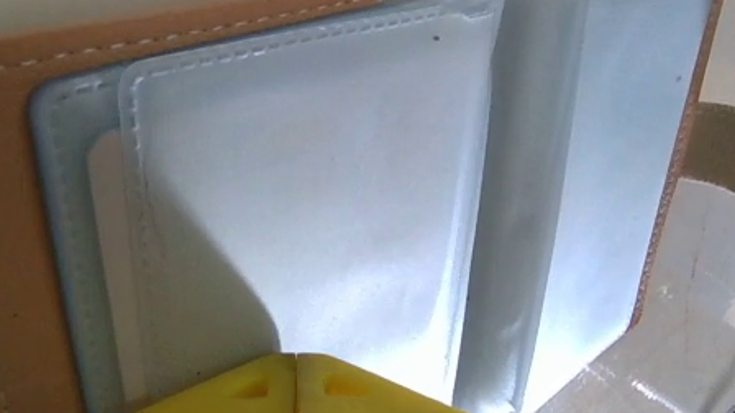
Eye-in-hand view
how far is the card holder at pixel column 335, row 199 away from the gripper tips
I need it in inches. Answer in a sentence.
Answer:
Measured at the fingertips, my distance to the card holder at pixel column 335, row 199 is 1.2in.
